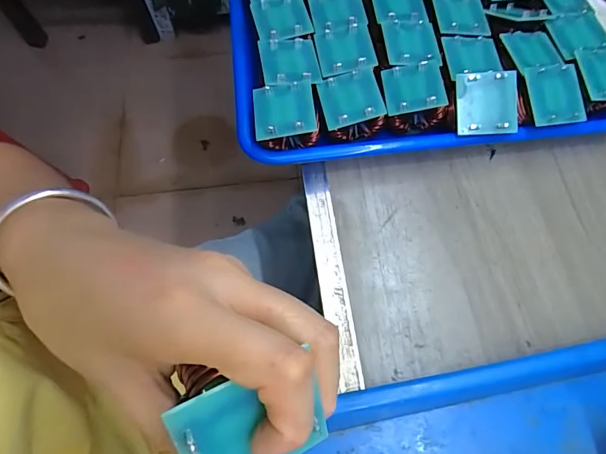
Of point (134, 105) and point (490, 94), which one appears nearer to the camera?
point (490, 94)

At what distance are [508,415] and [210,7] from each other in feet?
4.78

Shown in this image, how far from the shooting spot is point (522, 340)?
281 millimetres

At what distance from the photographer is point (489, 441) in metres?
0.25

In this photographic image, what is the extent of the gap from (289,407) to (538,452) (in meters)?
0.22

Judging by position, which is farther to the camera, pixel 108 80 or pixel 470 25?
pixel 108 80

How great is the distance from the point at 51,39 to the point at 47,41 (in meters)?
0.02

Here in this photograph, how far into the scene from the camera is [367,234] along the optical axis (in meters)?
0.32

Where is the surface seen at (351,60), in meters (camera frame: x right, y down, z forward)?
(0.039, -0.134, 0.328)

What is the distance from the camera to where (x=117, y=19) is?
140.8 cm

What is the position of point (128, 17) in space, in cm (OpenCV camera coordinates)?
(-57.0, -69.1, 139.1)

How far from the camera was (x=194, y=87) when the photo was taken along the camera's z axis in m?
1.46

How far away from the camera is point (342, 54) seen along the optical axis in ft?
1.09

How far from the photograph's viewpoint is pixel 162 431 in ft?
0.47

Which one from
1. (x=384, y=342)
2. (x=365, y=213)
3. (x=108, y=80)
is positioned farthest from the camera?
(x=108, y=80)

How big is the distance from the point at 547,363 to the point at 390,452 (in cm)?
11.3

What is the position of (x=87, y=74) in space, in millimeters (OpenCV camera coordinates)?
(-779, -556, 1547)

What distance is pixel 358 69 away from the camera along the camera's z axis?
32.3 centimetres

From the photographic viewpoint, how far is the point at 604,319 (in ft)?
0.94

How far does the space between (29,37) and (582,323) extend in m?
1.75

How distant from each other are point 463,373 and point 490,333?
0.05 m

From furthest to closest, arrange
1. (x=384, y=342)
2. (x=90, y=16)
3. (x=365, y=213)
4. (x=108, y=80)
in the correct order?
(x=108, y=80) → (x=90, y=16) → (x=365, y=213) → (x=384, y=342)

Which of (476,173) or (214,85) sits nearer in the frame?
(476,173)
